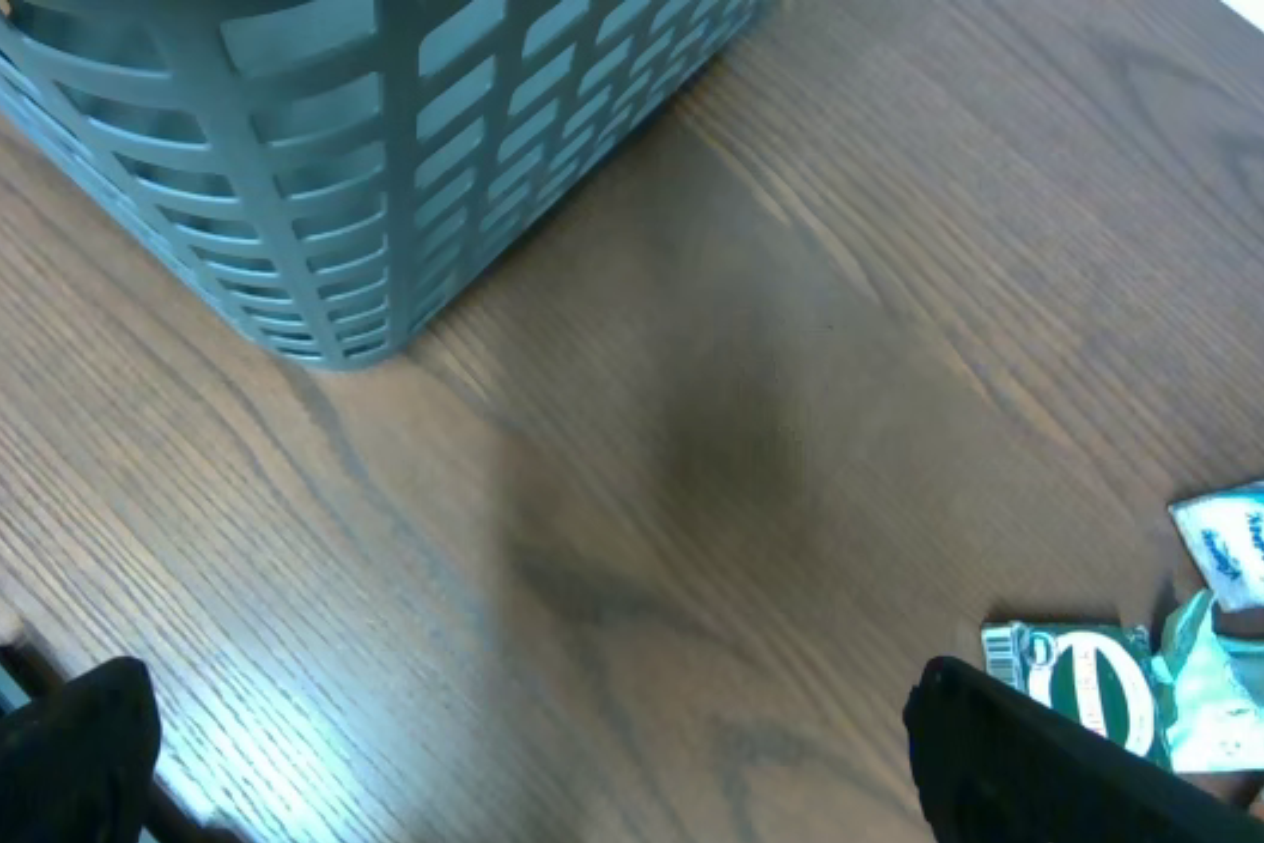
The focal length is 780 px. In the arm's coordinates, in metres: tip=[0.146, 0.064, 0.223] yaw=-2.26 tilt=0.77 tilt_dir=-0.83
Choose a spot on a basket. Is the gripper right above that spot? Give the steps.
Basket: at (321, 144)
Spot straight below the gripper: (446, 687)
Gap right in the picture ~ -0.039 m
Gap up in the picture ~ 0.113 m
Picture right, in the arm's axes = (cos(yaw), sin(yaw)) = (cos(-2.26), sin(-2.26)) = (-0.636, -0.772)
Picture up, in the arm's axes = (-sin(yaw), cos(yaw)) = (0.772, -0.636)
Move = gap right * picture right + gap up * picture up = -0.039 * (-0.636, -0.772) + 0.113 * (0.772, -0.636) = (0.112, -0.042) m
Goal = tip + move = (0.146, 0.064) + (0.112, -0.042) = (0.258, 0.022) m
Length of the move = sqrt(0.112**2 + (-0.042)**2) = 0.120 m
Lined up (within 0.02 m)? 0.120 >= 0.02, so no
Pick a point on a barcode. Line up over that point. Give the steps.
Barcode: at (1004, 645)
Spot straight below the gripper: (446, 687)
Gap right in the picture ~ 0.246 m
Gap up in the picture ~ 0.020 m
Picture right, in the arm's axes = (cos(yaw), sin(yaw)) = (cos(-2.26), sin(-2.26)) = (-0.636, -0.772)
Picture up, in the arm's axes = (-sin(yaw), cos(yaw)) = (0.772, -0.636)
Move = gap right * picture right + gap up * picture up = 0.246 * (-0.636, -0.772) + 0.020 * (0.772, -0.636) = (-0.141, -0.203) m
Goal = tip + move = (0.146, 0.064) + (-0.141, -0.203) = (0.005, -0.139) m
Length of the move = sqrt((-0.141)**2 + (-0.203)**2) = 0.247 m
Lined up before moving (within 0.02 m)? 0.247 >= 0.02, so no
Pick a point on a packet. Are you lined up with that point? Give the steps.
Packet: at (1231, 523)
Spot straight below the gripper: (446, 687)
Gap right in the picture ~ 0.370 m
Gap up in the picture ~ 0.077 m
Picture right, in the arm's axes = (cos(yaw), sin(yaw)) = (cos(-2.26), sin(-2.26)) = (-0.636, -0.772)
Picture up, in the arm's axes = (-sin(yaw), cos(yaw)) = (0.772, -0.636)
Move = gap right * picture right + gap up * picture up = 0.370 * (-0.636, -0.772) + 0.077 * (0.772, -0.636) = (-0.176, -0.335) m
Goal = tip + move = (0.146, 0.064) + (-0.176, -0.335) = (-0.030, -0.271) m
Length of the move = sqrt((-0.176)**2 + (-0.335)**2) = 0.378 m
Lined up (within 0.02 m)? 0.378 >= 0.02, so no
